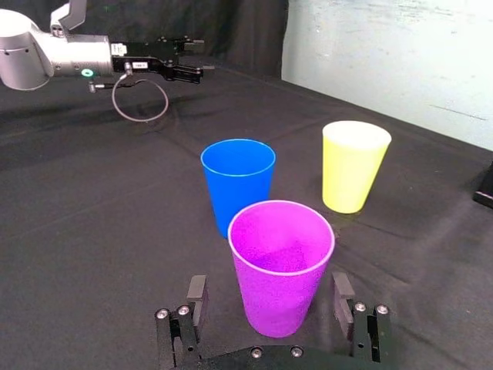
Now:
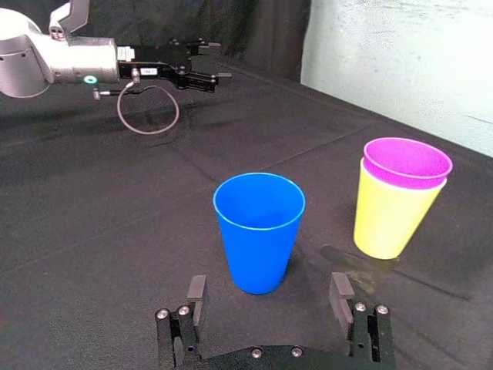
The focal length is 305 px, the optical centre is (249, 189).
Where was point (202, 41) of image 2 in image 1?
[187, 38]
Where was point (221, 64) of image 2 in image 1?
[206, 63]
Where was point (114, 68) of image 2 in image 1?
[108, 62]
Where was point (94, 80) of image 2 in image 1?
[90, 73]
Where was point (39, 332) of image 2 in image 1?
[56, 275]
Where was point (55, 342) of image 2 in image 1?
[70, 281]
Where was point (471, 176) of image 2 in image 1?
[427, 150]
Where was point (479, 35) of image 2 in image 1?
[437, 31]
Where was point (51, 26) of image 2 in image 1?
[52, 24]
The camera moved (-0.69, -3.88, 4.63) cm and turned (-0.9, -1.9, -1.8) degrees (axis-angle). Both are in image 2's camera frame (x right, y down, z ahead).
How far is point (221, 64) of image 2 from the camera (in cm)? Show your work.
Match in image 1: (206, 63)
Lens distortion: small
Without the rotation = (206, 63) rotated by (0.9, 1.9, 1.8) degrees = (220, 57)
Shift in y = 57 − 64 = -7 px, too small to triangulate
Depth ≈ 80.5 cm
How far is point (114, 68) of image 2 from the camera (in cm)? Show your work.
Match in image 1: (108, 62)
Lens distortion: small
Without the rotation = (108, 62) rotated by (0.9, 1.9, 1.8) degrees = (123, 54)
Shift in y = 54 − 68 = -14 px
Pixels from centre = 54 − 189 = -135 px
Depth = (focal length × move down − pixels from centre × move ahead) / shift = (305 × (-3.88) − (-135) × 4.63) / (-14) = (-1183.4 − (-625.05)) / (-14) = -558.35 / (-14) = 39.9 cm
